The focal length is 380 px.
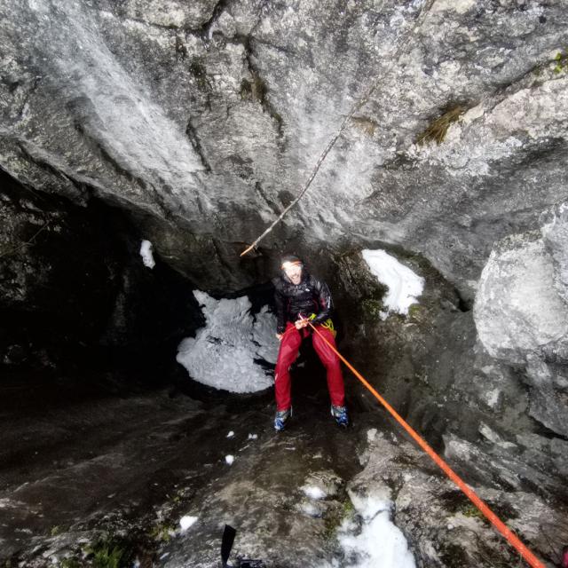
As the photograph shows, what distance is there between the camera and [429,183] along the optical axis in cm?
473

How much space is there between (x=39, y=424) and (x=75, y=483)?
4.95 feet

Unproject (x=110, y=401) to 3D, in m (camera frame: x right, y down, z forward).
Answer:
(-3.29, 2.23, 7.12)

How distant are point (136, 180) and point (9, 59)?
254 cm

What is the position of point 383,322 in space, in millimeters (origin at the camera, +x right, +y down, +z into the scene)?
(1846, 714, 6949)

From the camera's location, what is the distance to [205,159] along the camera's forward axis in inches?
246

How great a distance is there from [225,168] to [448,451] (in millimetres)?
5380

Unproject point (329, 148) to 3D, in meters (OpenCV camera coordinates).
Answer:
(0.62, -1.84, 5.11)

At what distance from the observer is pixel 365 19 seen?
369 centimetres

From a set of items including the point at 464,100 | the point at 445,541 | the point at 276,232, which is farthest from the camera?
the point at 276,232

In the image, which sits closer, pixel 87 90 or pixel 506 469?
pixel 506 469

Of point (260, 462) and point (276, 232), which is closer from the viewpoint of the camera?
point (260, 462)

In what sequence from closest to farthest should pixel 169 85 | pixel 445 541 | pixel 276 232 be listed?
pixel 445 541 → pixel 169 85 → pixel 276 232

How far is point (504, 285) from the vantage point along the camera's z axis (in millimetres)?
4395

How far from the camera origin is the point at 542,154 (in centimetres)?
368

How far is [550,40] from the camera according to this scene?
3252mm

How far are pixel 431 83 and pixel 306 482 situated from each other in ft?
15.0

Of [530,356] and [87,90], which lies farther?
[87,90]

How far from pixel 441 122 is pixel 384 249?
257cm

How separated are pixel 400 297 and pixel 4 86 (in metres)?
6.64

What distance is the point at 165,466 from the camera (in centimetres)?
513

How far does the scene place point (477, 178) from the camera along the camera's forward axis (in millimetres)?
4262

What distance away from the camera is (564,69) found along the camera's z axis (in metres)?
3.22
